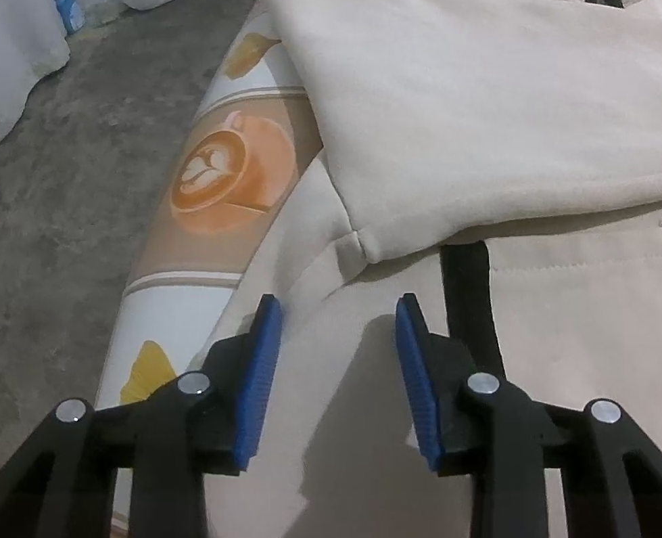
### Which one is closer up, point (x=221, y=242) or point (x=549, y=339)?
Point (x=549, y=339) is closer.

### Which one is closer up, point (x=525, y=99) or point (x=362, y=149)?
Point (x=362, y=149) is closer.

### Which one is closer up, point (x=491, y=270) or point (x=592, y=492)?
Point (x=592, y=492) is closer.

### If you stretched a string from point (x=221, y=242) straight to point (x=21, y=196), how long would it be? In cm, please. A rough figure will do.
roughly 98 cm

### What distance separates point (x=21, y=196) from the camera? In cm, please. A rough figure will do.
Somewhere near 81 cm.

### Length of the straight line joining point (x=491, y=270) and point (x=592, y=492)? In cm, please. A rough figure will do.
About 9 cm.

### Can you estimate how far point (x=525, y=99) is from point (x=549, y=339)? In cm, please. A rough figure will do.
Approximately 12 cm.

